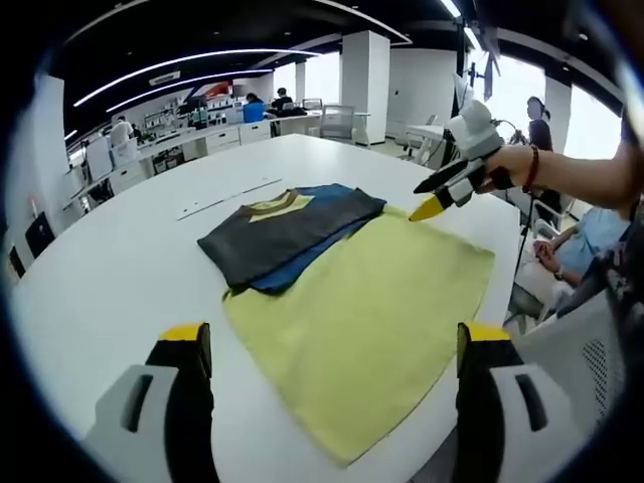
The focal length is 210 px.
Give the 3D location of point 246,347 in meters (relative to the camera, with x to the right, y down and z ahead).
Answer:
(-0.089, 0.115, 0.187)

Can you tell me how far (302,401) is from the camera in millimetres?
146

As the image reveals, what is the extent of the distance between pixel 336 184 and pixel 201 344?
18.42 inches

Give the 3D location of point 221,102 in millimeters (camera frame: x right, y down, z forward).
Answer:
(-2932, -3589, 4269)

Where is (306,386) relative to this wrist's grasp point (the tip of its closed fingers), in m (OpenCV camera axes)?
(-0.021, 0.087, 0.034)

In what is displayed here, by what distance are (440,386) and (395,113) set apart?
568.0 centimetres

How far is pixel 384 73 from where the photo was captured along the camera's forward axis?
362.1 centimetres

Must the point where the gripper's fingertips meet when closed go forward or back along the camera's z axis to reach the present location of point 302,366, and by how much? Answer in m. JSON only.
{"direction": "forward", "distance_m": 0.050}

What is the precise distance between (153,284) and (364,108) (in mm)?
4671

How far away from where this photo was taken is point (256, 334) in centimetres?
19.9

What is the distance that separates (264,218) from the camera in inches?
14.84

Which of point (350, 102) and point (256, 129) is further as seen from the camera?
point (350, 102)

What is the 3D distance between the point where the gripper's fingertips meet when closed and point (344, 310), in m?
0.112

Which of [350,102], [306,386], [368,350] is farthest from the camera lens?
[350,102]

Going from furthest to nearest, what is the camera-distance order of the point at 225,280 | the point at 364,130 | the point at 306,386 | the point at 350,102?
the point at 350,102 > the point at 364,130 > the point at 225,280 > the point at 306,386

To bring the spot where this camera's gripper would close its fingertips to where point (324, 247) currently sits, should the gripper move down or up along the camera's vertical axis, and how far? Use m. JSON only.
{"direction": "up", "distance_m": 0.035}

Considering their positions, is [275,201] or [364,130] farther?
[364,130]

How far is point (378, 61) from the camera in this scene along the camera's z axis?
11.025ft

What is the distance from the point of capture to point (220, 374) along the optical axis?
15.8 cm

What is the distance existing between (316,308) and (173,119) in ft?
22.086

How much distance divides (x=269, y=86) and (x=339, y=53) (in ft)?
8.608

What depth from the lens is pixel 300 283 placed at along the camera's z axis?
0.258 m

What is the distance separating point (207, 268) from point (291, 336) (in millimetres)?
173

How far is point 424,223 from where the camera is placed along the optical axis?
1.232 feet

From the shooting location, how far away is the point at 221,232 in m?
0.341

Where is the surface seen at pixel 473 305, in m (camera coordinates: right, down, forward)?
(0.188, 0.091, 0.226)

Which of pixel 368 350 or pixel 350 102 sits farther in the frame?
pixel 350 102
